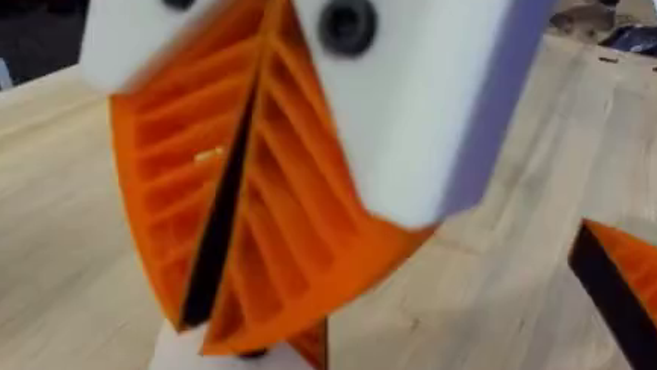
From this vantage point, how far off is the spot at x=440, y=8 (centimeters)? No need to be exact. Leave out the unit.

9

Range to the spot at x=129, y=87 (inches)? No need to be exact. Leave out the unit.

5

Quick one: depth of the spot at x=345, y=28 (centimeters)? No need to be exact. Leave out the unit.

10

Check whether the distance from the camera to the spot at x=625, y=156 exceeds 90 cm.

No.

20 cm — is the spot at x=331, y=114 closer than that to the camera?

Yes.

